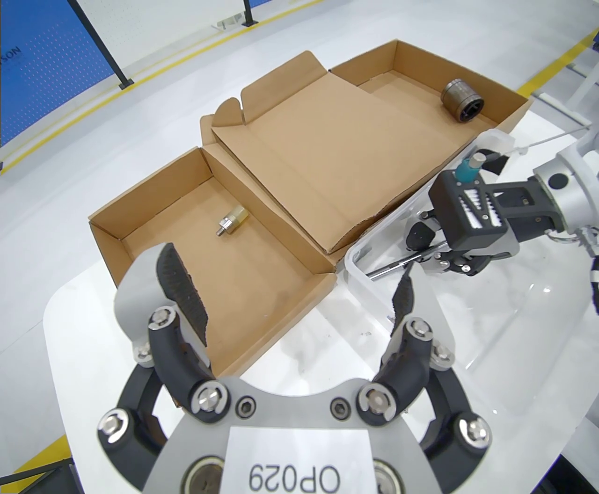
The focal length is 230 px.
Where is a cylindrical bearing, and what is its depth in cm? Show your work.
Location: (464, 103)
Edge pixels: (450, 112), (472, 89)
Apparent size = sqrt((472 - 450)^2 + (112 - 89)^2) = 32 px
Actual size ≈ 5.5 cm
Depth = focal length * actual size / apparent size = 230 * 5.5 / 32 = 39.5 cm
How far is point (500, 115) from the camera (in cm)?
40.4
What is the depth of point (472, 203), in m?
0.183
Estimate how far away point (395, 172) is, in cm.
32.3
